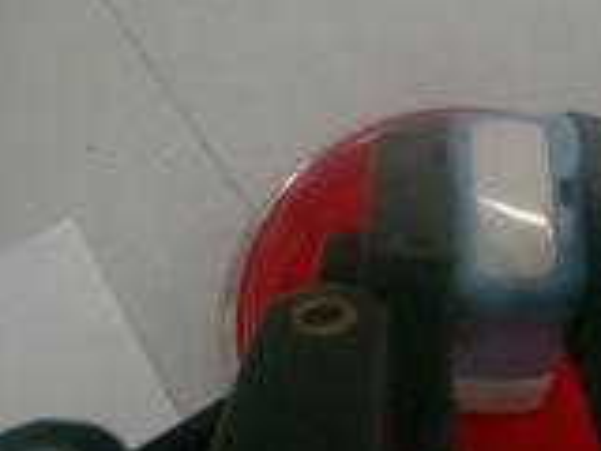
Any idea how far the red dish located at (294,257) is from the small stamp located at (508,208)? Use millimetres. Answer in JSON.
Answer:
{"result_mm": 57}
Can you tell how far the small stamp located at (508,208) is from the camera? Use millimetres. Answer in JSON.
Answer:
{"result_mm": 84}
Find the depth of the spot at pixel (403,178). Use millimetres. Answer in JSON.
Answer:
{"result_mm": 86}
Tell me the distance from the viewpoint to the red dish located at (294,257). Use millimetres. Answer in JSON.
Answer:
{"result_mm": 137}
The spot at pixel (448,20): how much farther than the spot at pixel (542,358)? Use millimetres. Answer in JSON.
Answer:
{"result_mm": 85}
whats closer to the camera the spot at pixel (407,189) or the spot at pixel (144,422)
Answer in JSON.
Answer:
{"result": "spot at pixel (407,189)"}
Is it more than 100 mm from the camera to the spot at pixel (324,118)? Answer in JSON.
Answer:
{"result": true}
